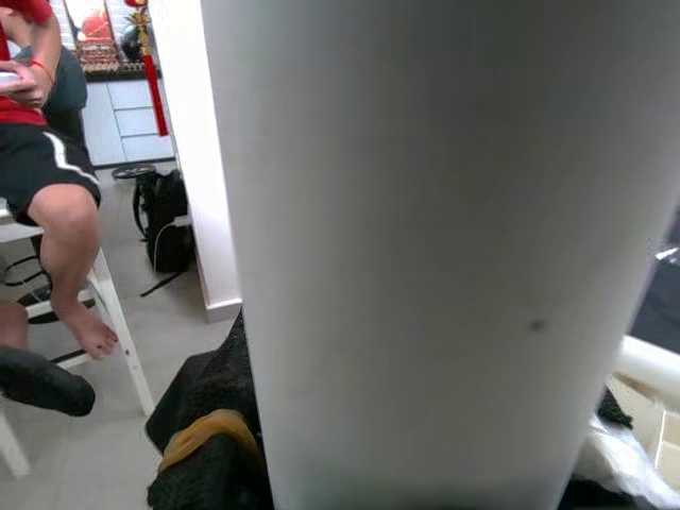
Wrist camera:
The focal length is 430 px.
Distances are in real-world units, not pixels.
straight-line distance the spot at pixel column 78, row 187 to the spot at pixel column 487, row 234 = 108 centimeters.
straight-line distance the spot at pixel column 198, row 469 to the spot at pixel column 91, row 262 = 107 centimeters.
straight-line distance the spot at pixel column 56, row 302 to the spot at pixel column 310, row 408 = 118 centimeters.
